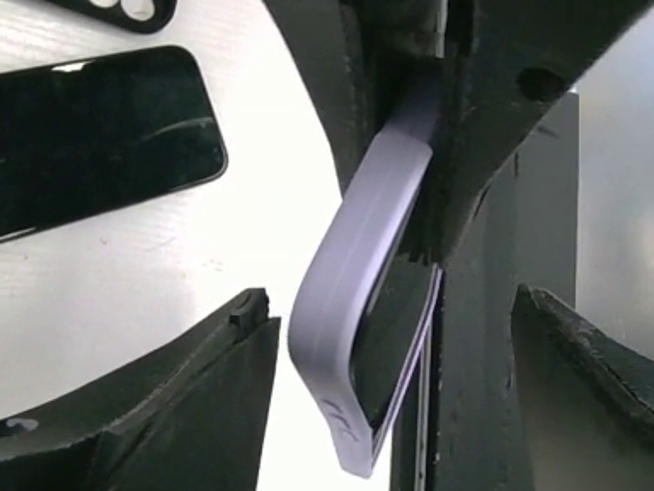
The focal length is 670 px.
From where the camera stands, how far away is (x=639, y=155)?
0.551 m

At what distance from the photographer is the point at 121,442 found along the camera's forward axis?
7.1 centimetres

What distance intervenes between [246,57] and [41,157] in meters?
0.122

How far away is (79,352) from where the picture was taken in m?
0.322

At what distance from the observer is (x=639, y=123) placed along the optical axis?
55.4 centimetres

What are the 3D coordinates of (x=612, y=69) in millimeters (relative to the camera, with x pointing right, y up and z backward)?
(242, 150, -540)

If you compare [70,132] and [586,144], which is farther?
[586,144]

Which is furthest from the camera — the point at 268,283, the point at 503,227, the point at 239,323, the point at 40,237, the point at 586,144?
the point at 586,144

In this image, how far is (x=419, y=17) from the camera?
0.138m

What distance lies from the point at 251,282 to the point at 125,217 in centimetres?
7.3

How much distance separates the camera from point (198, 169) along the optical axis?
0.350 m

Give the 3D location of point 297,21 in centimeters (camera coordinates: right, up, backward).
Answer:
(-0.5, 3.9, -11.5)

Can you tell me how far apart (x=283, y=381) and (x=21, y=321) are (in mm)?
133

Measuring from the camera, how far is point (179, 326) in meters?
0.345

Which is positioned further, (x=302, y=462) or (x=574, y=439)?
(x=302, y=462)

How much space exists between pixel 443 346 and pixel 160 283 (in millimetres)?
187

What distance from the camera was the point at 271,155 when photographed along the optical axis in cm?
37.9

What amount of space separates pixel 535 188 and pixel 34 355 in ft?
1.120

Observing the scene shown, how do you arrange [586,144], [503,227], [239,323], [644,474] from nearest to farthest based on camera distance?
1. [644,474]
2. [239,323]
3. [503,227]
4. [586,144]

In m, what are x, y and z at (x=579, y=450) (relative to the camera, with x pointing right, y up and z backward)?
(0.037, -0.030, -0.095)

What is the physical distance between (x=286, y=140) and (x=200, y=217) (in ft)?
0.225

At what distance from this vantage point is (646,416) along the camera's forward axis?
0.247 ft

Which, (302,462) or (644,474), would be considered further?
(302,462)
